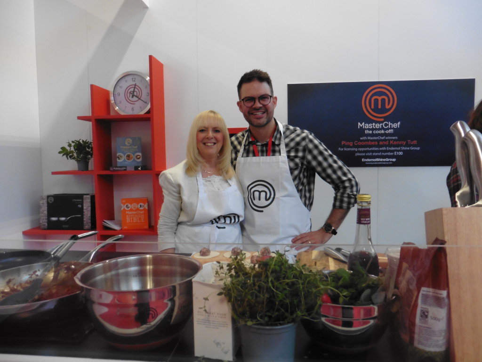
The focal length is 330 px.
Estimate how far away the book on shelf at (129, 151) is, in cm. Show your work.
Endpoints: (129, 136), (129, 166)
Physical size ≈ 24.8 cm
Apparent size = 166 - 136 = 30 px
Distance = focal length · physical size / apparent size = 330 · 24.8 / 30 = 272.8 cm
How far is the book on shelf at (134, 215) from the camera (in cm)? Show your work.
Endpoints: (135, 197), (135, 229)
Physical size ≈ 26.5 cm
Apparent size = 229 - 197 = 32 px
Distance = focal length · physical size / apparent size = 330 · 26.5 / 32 = 273.3 cm
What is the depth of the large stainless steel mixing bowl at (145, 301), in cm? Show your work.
Endpoints: (75, 276), (195, 276)
Physical size ≈ 22.0 cm
Apparent size = 195 - 75 = 120 px
Distance = focal length · physical size / apparent size = 330 · 22.0 / 120 = 60.5 cm
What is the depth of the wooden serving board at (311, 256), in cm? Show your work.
Endpoints: (192, 255), (388, 262)
Physical size ≈ 39.2 cm
Apparent size = √((388 - 192)² + (262 - 255)²) = 196 px
Distance = focal length · physical size / apparent size = 330 · 39.2 / 196 = 66.0 cm
